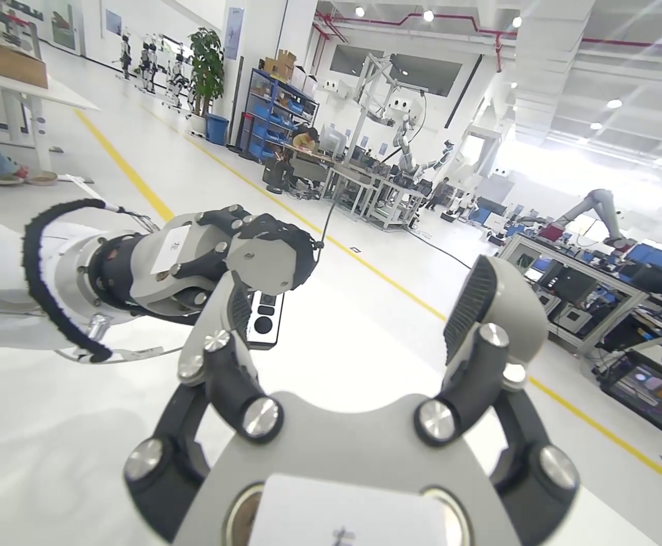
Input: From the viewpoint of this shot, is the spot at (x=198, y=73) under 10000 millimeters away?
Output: Yes
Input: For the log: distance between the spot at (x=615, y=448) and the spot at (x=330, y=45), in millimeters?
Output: 9002 millimeters
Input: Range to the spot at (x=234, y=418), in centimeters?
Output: 6 centimeters
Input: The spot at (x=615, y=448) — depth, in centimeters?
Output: 153 centimeters
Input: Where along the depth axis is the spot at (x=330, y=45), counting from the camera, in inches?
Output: 254 inches
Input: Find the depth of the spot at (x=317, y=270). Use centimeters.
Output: 216 centimeters
